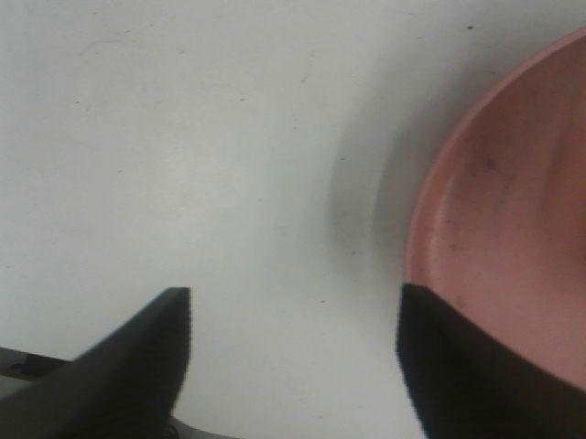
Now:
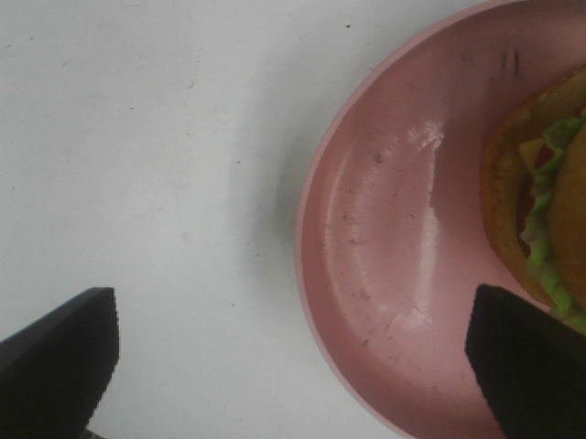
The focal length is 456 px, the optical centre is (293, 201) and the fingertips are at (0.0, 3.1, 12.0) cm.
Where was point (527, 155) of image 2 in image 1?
out of view
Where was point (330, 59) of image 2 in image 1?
[449, 60]
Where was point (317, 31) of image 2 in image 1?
[438, 31]
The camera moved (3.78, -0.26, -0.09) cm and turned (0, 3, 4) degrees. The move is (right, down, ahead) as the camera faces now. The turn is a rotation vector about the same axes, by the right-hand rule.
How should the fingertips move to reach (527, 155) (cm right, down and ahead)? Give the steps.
Same point in image 1: out of view, so can't triangulate
Depth ≈ 17.3 cm
Right of the camera = (x - centre x) * depth / focal length = (527 - 293) * 17.3 / 456 = 8.9 cm
Down from the camera = (y - centre y) * depth / focal length = (155 - 201) * 17.3 / 456 = -1.7 cm
From the fingertips = (right, down, depth) - fingertips = (8.9, -1.7, 17.3) - (0.0, 3.1, 12.0) = (8.9, -4.8, 5.3) cm
Is that point where the fingertips would close? no
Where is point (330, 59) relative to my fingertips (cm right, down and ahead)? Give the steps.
Same point in image 1: (449, 60)
Lens distortion: small
Corrected for the turn = (449, 60) rotated by (0, -3, -4) degrees = (413, 53)
Disparity in x = 413 - 330 = 83 px
Pixels from centre = 413 - 293 = 120 px
Depth = (focal length * move right - pixels from centre * move ahead) / disparity = (456 * 3.78 - 120 * (-0.09)) / 83 = (1723.68 - (-10.8)) / 83 = 1734.48 / 83 = 20.9 cm
Right of the camera = (x - centre x) * depth / focal length = (330 - 293) * 20.9 / 456 = 1.7 cm
Down from the camera = (y - centre y) * depth / focal length = (59 - 201) * 20.9 / 456 = -6.5 cm
From the fingertips = (right, down, depth) - fingertips = (1.7, -6.5, 20.9) - (0.0, 3.1, 12.0) = (1.7, -9.6, 8.9) cm
Is that point where the fingertips would close? no
